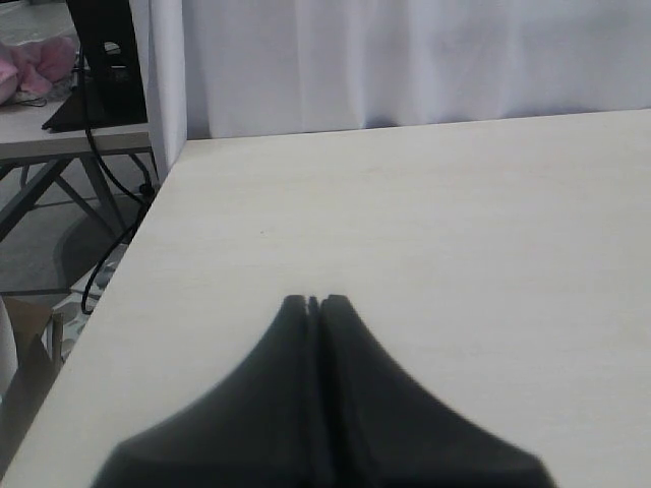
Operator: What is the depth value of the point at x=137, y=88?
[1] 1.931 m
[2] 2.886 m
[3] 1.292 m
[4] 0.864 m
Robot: 4
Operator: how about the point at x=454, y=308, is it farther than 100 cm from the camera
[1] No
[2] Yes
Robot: 1
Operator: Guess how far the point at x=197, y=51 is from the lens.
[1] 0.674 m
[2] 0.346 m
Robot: 1
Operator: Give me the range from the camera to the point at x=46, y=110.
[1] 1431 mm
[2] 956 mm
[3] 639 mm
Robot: 2
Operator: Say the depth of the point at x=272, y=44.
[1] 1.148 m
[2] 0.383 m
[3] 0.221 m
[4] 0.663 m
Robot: 4
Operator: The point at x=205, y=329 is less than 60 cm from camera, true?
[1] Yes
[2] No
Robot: 1
